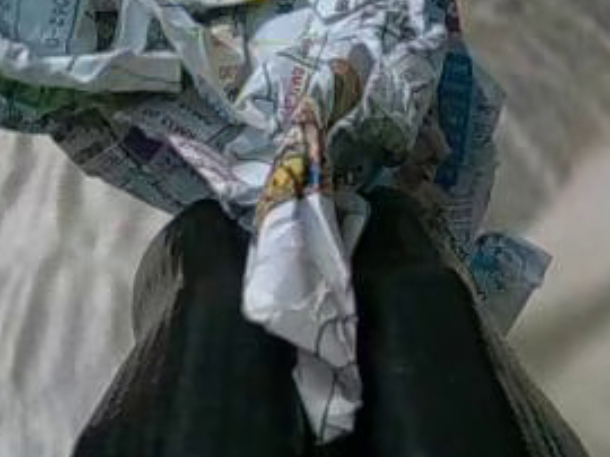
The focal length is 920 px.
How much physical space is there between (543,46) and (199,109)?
681 millimetres

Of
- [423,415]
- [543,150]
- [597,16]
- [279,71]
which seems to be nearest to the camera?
[423,415]

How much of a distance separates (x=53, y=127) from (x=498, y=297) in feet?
0.223

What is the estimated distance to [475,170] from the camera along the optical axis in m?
0.130

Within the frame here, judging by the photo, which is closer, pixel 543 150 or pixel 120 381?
pixel 120 381

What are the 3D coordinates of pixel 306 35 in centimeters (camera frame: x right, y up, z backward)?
(0.0, 2.1, -10.0)

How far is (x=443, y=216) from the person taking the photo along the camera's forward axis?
12.3 centimetres

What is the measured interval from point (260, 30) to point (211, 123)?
0.045ft

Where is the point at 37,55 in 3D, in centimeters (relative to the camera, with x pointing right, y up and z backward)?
(-2.8, 1.8, -9.3)

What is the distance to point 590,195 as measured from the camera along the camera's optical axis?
0.307 m

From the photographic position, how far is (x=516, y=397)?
0.065 metres

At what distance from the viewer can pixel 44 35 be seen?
94 millimetres

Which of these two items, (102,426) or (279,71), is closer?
(102,426)

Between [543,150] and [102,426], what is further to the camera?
[543,150]

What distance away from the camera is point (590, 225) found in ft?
0.969

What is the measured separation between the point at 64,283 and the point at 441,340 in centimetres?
40.5

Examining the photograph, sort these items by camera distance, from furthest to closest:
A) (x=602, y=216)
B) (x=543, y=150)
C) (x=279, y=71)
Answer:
(x=543, y=150)
(x=602, y=216)
(x=279, y=71)

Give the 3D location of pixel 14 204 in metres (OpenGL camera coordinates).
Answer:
(-0.167, 0.013, -0.515)

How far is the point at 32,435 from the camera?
1.186ft

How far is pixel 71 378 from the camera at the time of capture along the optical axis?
39.1 cm

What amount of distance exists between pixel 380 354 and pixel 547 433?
0.012 m

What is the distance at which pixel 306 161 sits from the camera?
0.081m
